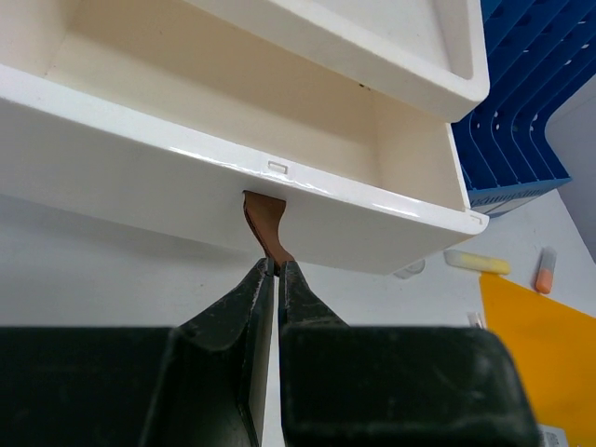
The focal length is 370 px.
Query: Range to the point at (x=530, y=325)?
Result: ~54.4 centimetres
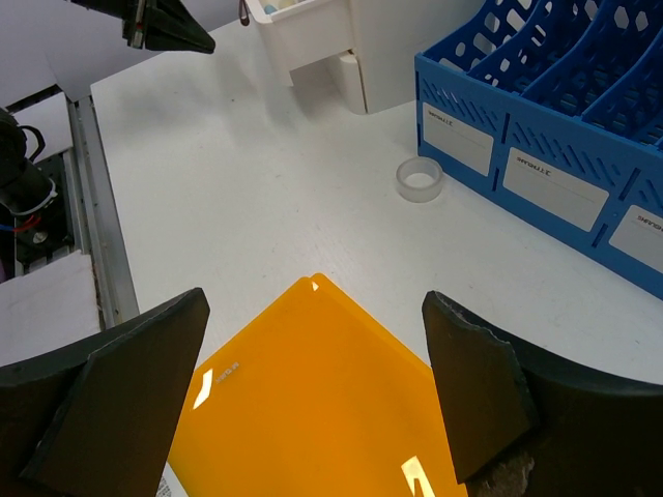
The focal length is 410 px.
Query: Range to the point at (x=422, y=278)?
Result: ~38.5 centimetres
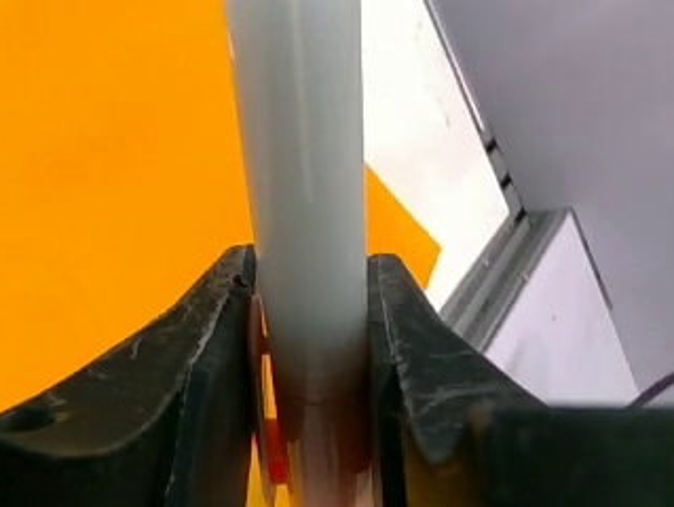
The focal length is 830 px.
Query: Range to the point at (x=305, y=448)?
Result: ~11.7 centimetres
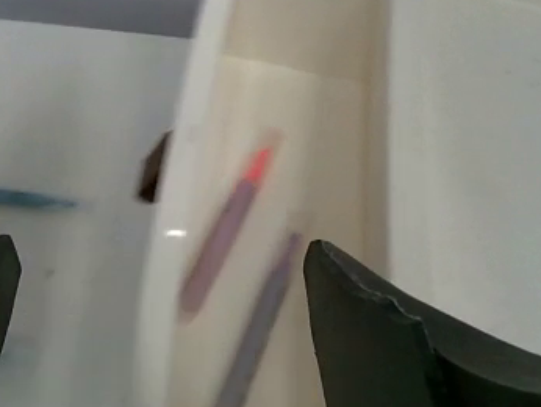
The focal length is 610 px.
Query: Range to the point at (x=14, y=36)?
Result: ~55.4 centimetres
